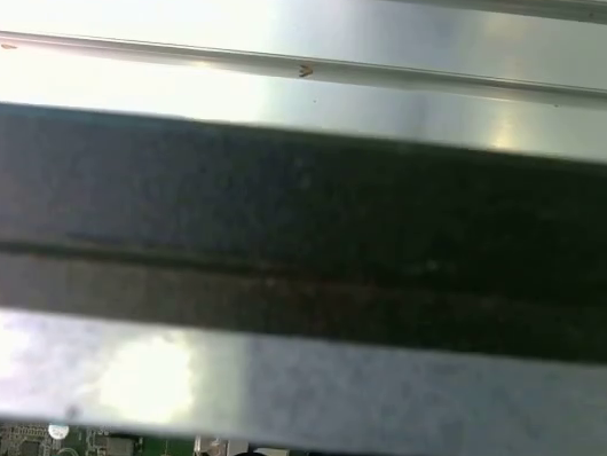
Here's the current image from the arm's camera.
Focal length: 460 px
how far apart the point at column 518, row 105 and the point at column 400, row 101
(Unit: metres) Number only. 0.053
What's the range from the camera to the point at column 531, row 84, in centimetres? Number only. 20.2
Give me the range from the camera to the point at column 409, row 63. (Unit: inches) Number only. 8.1
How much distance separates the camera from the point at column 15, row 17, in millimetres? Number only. 208
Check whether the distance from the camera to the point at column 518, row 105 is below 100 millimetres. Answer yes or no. no
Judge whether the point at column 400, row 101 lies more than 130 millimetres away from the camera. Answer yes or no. yes
